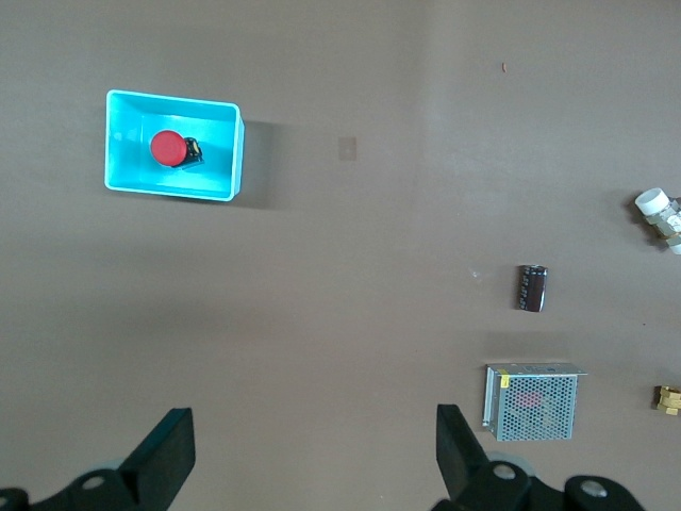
State the distance between the gripper fingertips and the red button. A rough figure will do.
about 38 cm
